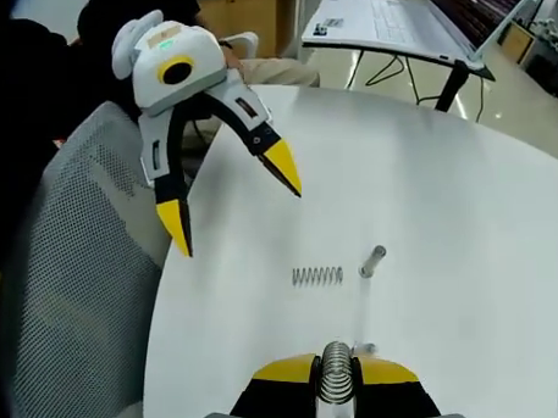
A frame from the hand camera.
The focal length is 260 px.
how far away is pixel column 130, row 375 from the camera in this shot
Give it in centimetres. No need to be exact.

24 centimetres

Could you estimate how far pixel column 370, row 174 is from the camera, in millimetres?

331 millimetres

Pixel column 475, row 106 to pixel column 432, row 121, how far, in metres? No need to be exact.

1.96 metres

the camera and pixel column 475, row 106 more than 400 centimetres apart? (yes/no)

no

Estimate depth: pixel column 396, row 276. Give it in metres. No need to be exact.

0.26 metres

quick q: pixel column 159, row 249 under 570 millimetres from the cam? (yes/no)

yes

